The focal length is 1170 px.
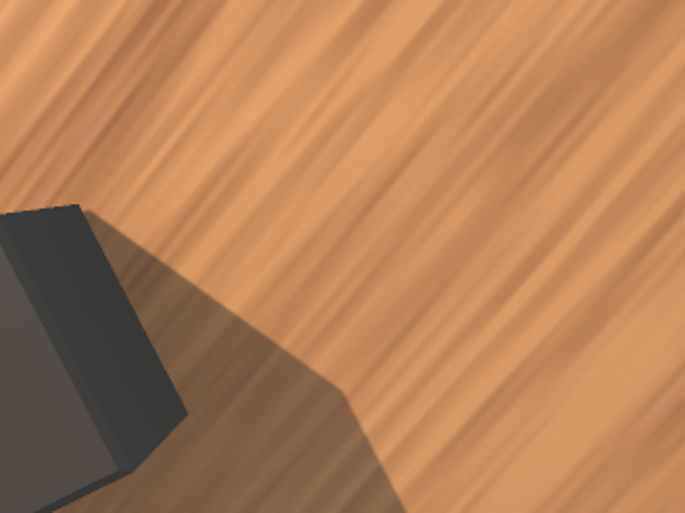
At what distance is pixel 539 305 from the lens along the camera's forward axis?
0.642 feet

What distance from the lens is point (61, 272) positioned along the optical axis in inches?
6.84

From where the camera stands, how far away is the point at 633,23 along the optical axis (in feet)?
0.627

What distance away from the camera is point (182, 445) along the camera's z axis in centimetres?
20.2

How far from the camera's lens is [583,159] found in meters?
0.193

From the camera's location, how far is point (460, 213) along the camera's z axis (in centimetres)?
19.5

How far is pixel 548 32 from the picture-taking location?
0.630ft
